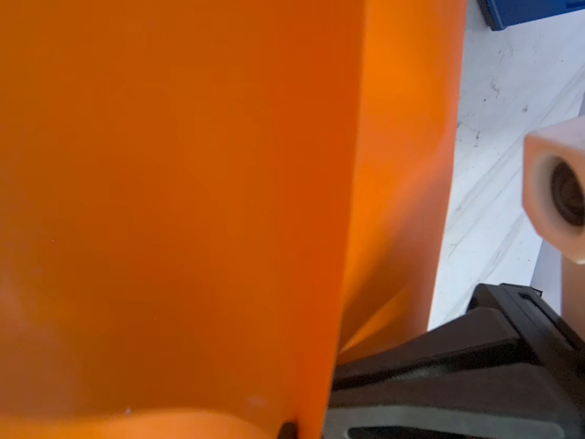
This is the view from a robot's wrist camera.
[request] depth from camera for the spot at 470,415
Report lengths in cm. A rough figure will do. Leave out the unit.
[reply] 10
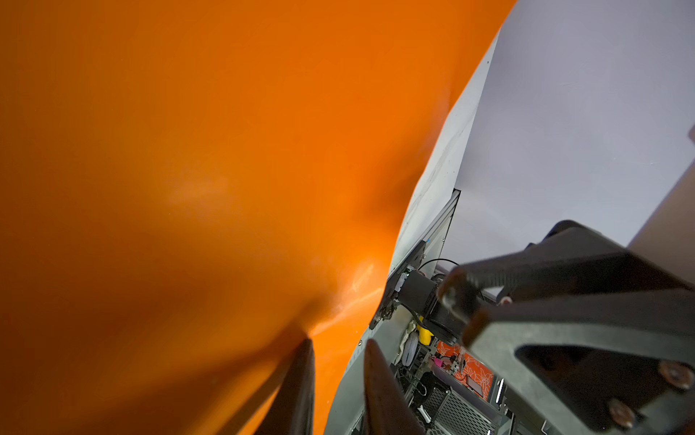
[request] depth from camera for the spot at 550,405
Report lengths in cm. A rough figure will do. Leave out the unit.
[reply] 9
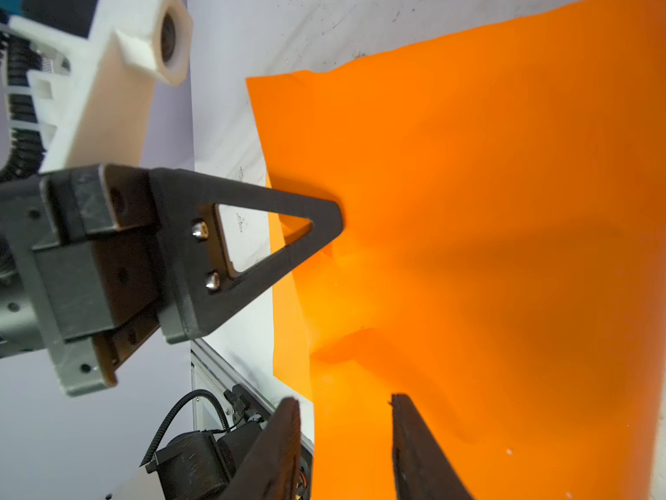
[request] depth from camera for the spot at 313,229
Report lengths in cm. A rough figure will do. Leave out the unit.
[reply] 14
